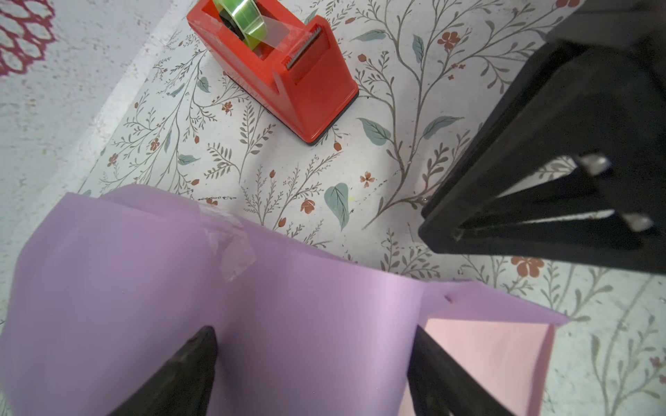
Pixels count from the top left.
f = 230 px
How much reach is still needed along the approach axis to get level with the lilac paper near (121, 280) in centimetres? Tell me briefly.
The lilac paper: 1.8 cm.

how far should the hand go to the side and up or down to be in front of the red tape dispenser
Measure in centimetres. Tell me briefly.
Just 2.2 cm to the left and 9.9 cm up.

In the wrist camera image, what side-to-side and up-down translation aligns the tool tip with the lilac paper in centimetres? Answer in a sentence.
Shift 8.9 cm to the left and 1.2 cm up.

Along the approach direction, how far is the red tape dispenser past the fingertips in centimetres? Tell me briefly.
Looks like 10.2 cm.

